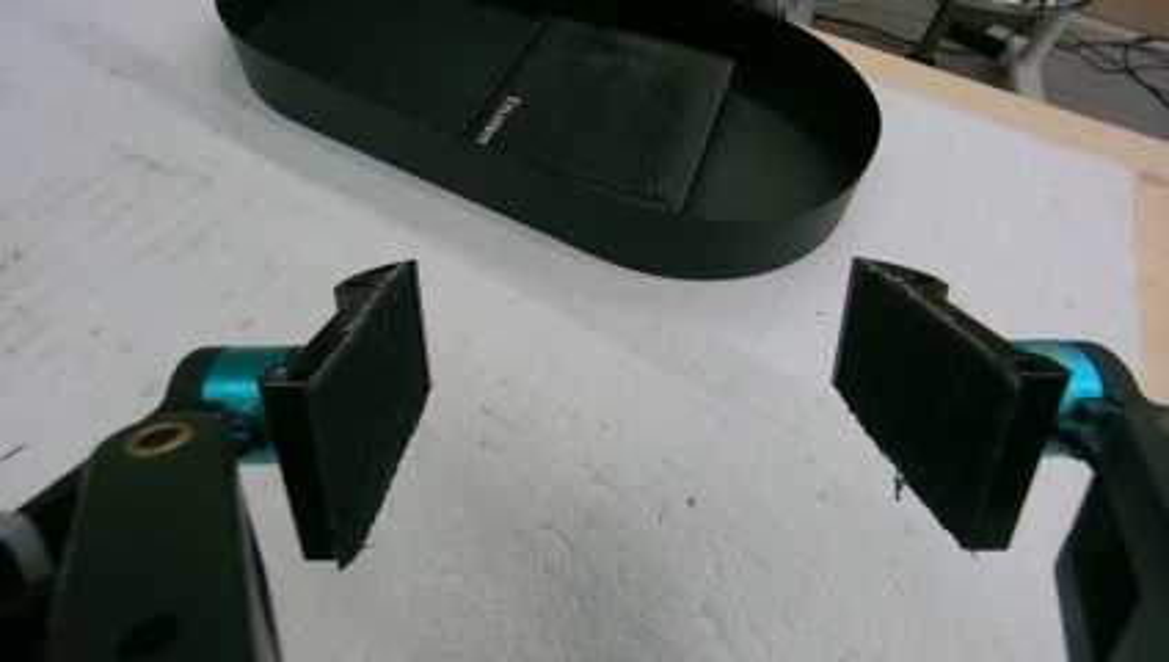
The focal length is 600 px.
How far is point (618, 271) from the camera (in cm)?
21.6
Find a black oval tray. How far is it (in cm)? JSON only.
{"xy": [379, 70], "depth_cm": 27.7}
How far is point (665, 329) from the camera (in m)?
0.203
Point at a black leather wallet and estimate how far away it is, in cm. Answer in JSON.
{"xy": [599, 108], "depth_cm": 25.0}
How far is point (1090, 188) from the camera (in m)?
0.272
